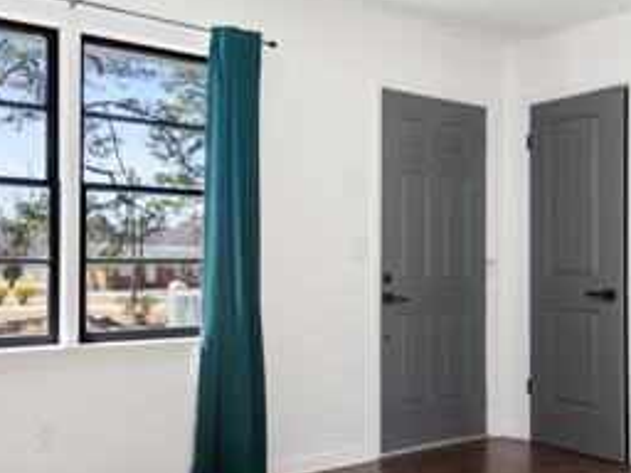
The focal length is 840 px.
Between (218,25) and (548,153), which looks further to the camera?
(548,153)

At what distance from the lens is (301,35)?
4745mm

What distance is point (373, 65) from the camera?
5.09 m

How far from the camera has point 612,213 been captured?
515cm

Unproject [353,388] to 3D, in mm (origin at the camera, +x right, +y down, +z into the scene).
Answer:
(221, 899, 4889)

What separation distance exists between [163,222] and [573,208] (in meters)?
2.64

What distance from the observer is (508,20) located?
17.6 ft

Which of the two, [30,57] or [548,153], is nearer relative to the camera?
[30,57]

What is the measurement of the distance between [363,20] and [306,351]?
6.45 feet

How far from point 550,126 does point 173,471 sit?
10.7 feet

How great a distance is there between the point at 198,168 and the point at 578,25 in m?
2.68

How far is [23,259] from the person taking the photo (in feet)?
12.2

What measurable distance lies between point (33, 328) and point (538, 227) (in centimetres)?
334

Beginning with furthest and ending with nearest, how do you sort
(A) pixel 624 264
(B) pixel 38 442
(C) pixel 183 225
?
(A) pixel 624 264 → (C) pixel 183 225 → (B) pixel 38 442

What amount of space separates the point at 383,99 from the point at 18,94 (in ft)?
7.27

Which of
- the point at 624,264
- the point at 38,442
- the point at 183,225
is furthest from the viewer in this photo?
the point at 624,264

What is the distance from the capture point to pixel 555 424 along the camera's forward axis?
538 cm

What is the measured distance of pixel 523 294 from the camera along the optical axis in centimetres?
570

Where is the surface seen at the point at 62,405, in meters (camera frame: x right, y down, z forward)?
(-1.16, 0.78, 3.73)

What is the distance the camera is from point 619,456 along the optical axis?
4983mm

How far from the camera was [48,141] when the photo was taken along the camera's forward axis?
3825 millimetres

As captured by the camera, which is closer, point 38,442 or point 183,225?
point 38,442

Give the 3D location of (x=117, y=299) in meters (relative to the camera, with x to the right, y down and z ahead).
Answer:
(-0.98, 0.31, 4.06)
